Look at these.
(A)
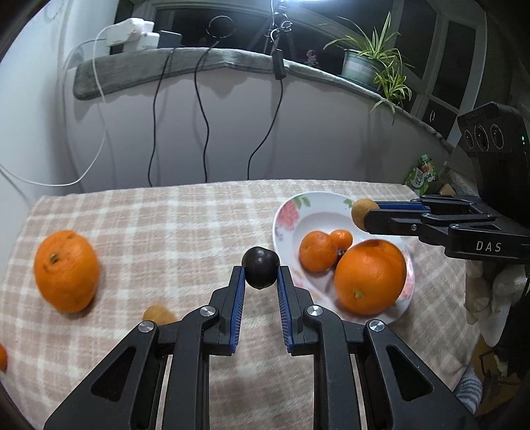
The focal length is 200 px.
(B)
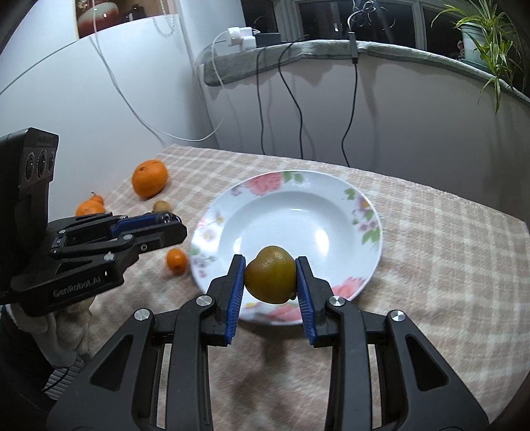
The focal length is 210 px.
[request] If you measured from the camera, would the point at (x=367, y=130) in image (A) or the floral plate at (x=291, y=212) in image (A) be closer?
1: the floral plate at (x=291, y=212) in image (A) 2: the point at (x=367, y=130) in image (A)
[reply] 1: the floral plate at (x=291, y=212) in image (A)
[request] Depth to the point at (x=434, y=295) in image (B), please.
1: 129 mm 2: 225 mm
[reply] 1: 129 mm
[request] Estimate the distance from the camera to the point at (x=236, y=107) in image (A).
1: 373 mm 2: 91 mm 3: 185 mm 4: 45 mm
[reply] 1: 373 mm
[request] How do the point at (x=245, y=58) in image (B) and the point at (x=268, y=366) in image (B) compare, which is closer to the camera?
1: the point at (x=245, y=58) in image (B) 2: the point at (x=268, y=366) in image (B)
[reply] 2: the point at (x=268, y=366) in image (B)
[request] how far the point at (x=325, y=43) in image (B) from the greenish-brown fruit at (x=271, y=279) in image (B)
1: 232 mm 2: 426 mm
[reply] 2: 426 mm
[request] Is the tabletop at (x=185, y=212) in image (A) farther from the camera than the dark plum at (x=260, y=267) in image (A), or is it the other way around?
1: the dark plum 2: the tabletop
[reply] 2: the tabletop
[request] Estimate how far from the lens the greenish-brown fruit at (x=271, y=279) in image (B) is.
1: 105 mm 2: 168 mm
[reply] 1: 105 mm
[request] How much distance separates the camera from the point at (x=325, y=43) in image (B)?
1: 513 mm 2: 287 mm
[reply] 2: 287 mm
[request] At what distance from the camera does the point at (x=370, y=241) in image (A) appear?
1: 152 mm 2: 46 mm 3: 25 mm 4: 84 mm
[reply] 1: 152 mm
